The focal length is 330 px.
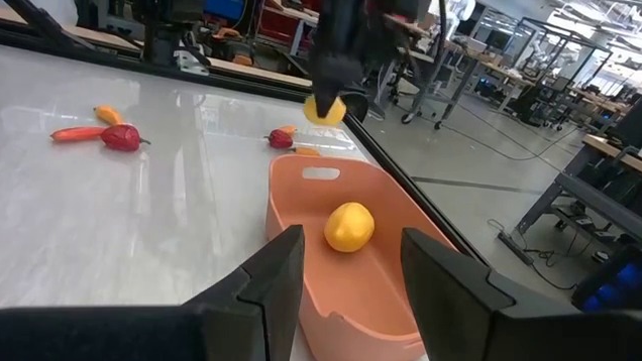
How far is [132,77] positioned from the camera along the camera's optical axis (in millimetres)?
544

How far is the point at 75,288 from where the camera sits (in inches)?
9.16

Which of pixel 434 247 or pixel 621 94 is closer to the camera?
pixel 434 247

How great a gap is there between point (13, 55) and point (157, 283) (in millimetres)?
460

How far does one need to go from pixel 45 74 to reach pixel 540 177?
185.19 inches

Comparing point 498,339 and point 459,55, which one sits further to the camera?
point 459,55

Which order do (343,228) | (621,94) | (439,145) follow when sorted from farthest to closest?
(621,94)
(439,145)
(343,228)

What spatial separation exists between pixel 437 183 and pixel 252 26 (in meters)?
2.494

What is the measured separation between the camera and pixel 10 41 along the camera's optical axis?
19.29 inches

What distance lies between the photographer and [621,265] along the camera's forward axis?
190.4cm

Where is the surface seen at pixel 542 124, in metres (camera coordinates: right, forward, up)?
(3.436, 4.998, 0.869)

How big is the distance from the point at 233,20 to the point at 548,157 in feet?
15.603

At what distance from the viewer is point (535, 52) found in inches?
183.18

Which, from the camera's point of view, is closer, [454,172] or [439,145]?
[454,172]

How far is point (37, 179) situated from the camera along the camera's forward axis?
30.1 centimetres

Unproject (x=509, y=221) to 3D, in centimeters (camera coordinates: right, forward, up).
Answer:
(155.5, 266.6, -33.7)

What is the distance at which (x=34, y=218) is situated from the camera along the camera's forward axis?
0.880 ft

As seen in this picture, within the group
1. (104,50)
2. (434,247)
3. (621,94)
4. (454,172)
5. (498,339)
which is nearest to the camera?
(498,339)

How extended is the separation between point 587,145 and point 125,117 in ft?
8.677

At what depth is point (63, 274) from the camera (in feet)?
0.779

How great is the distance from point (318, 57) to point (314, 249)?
0.220 m

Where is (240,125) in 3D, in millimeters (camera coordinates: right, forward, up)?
(-130, 531, 89)

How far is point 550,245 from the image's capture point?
2559mm
